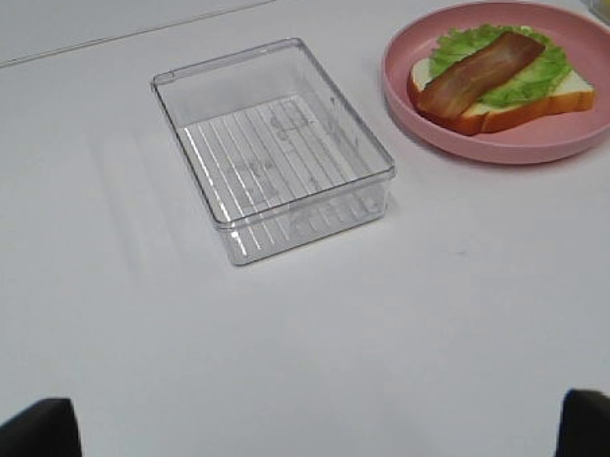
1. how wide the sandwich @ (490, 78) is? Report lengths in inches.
Around 5.3 in.
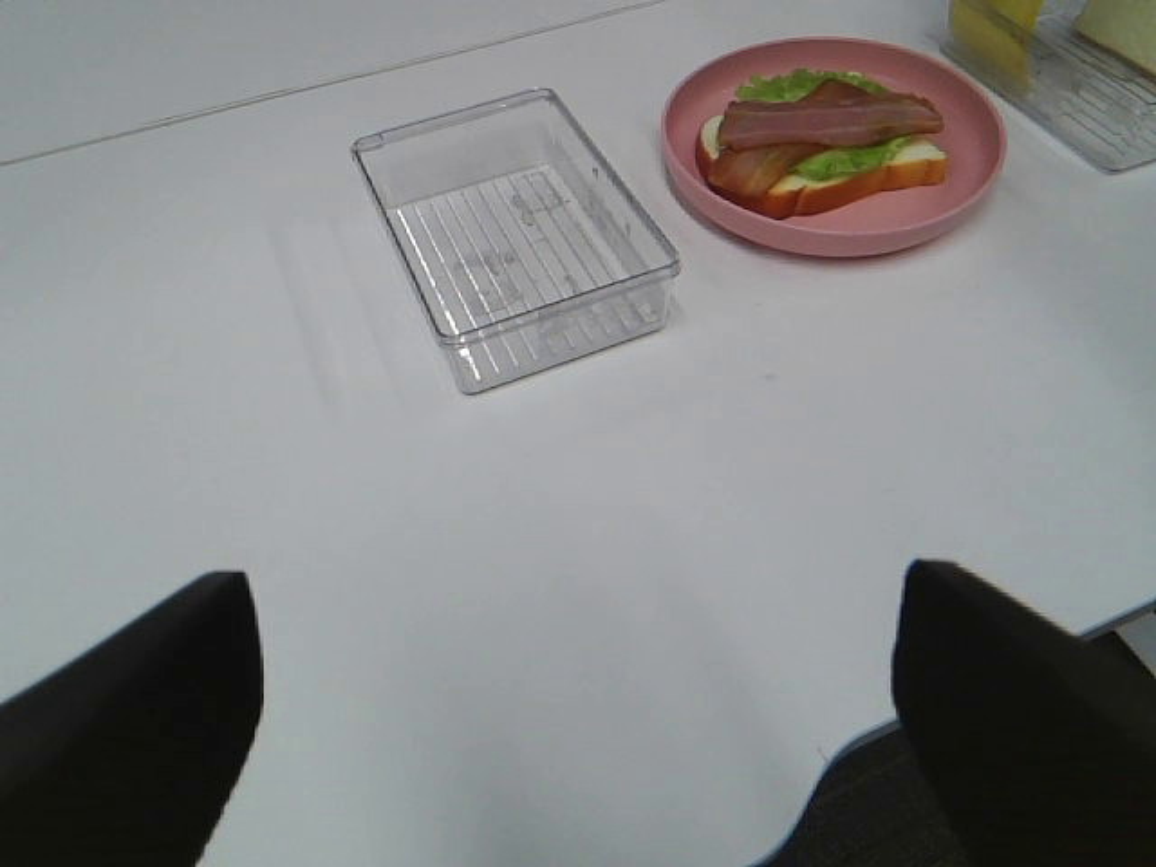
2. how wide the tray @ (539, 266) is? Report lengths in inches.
Around 5.4 in.
